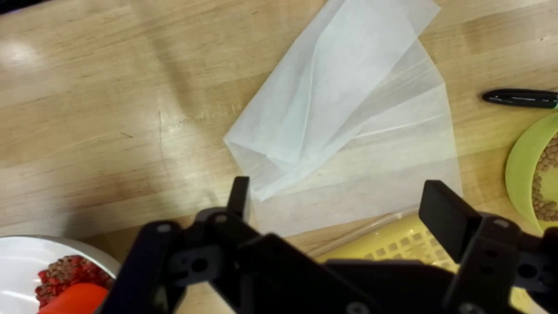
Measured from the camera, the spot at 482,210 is 27.7 cm away.
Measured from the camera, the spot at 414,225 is 27.4 cm away.
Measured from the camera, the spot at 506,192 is 27.4 cm away.
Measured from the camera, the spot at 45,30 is 26.8 cm away.
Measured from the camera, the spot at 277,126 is 27.3 cm away.
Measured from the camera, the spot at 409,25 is 25.4 cm away.
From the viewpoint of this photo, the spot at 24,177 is 29.1 cm away.
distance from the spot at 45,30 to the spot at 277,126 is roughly 20.9 cm
